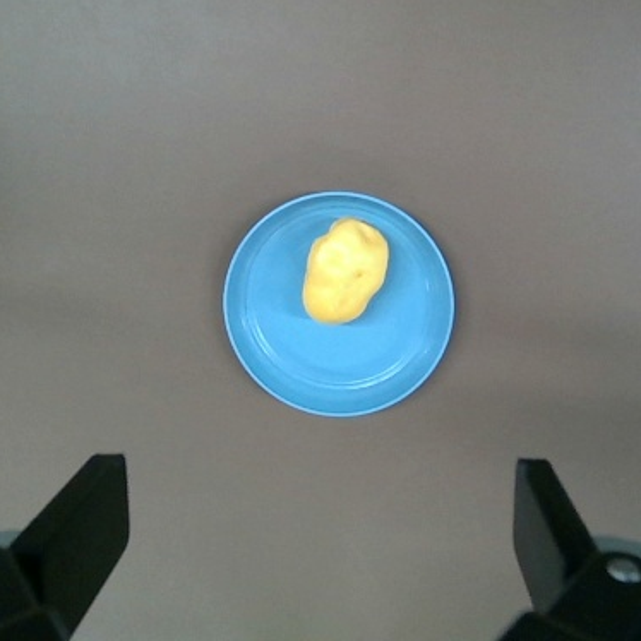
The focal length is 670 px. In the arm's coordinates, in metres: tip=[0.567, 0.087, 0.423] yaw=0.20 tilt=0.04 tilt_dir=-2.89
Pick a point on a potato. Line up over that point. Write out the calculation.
Potato: at (345, 269)
Where the gripper would land: (370, 250)
Gap right in the picture ≈ -0.019 m
Gap up in the picture ≈ -0.015 m
Picture right, in the arm's axes = (cos(yaw), sin(yaw)) = (cos(0.20), sin(0.20)) = (0.980, 0.199)
Picture up, in the arm's axes = (-sin(yaw), cos(yaw)) = (-0.199, 0.980)
Move = gap right × picture right + gap up × picture up = -0.019 × (0.980, 0.199) + (-0.015) × (-0.199, 0.980) = (-0.016, -0.018) m
Goal = tip + move = (0.567, 0.087) + (-0.016, -0.018) = (0.551, 0.069) m
Distance to move = √((-0.016)² + (-0.018)²) = 0.024 m
Lined up already (within 0.02 m)? 0.024 ≥ 0.02, so no
